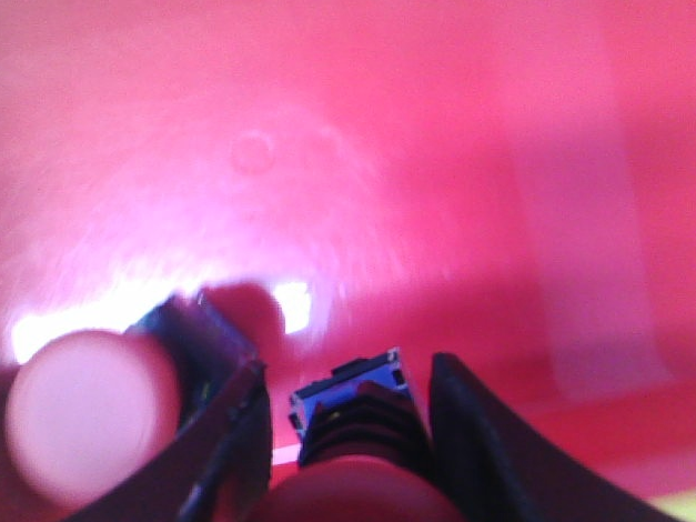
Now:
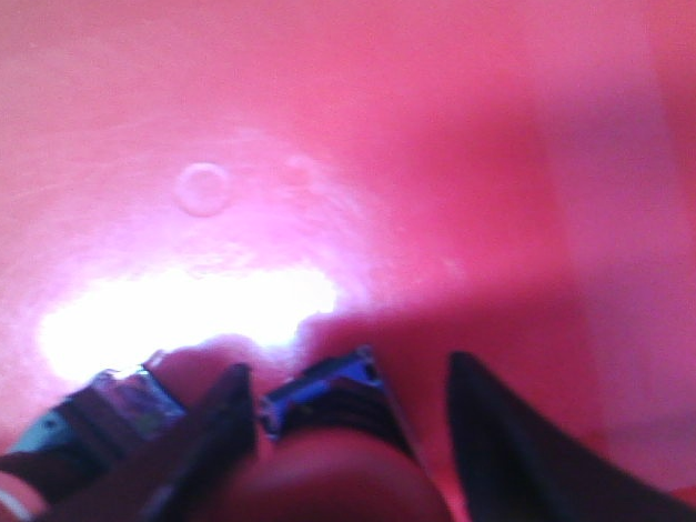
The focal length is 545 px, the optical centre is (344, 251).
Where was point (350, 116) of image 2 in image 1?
[370, 97]
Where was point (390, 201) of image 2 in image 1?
[400, 165]
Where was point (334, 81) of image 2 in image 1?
[359, 69]
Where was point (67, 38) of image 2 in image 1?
[143, 25]
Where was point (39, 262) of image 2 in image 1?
[116, 206]
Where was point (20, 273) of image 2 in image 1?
[100, 215]
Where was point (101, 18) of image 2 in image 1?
[172, 10]
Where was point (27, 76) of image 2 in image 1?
[109, 54]
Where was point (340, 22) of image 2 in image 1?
[365, 23]
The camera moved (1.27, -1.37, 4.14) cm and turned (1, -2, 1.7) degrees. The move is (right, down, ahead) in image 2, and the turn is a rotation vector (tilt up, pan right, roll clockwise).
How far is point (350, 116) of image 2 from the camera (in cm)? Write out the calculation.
Match in image 1: (370, 97)
Lens distortion: small
Corrected for the turn = (370, 97) rotated by (-1, 2, -1.7) degrees = (385, 106)
Disparity in x = 385 - 350 = 35 px
Pixels from centre = 385 - 344 = 41 px
Depth = (focal length * move right - pixels from centre * move ahead) / disparity = (545 * 1.27 - 41 * 4.14) / 35 = (692.15 - 169.74) / 35 = 522.41 / 35 = 14.9 cm
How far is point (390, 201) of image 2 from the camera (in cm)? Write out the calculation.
Match in image 1: (400, 165)
Lens distortion: small
Corrected for the turn = (400, 165) rotated by (-1, 2, -1.7) degrees = (417, 172)
Disparity in y = 172 - 201 = -29 px
Pixels from centre = 172 - 251 = -79 px
Depth = (focal length * move down - pixels from centre * move ahead) / disparity = (545 * (-1.37) - (-79) * 4.14) / (-29) = (-746.65 - (-327.06)) / (-29) = -419.59 / (-29) = 14.5 cm
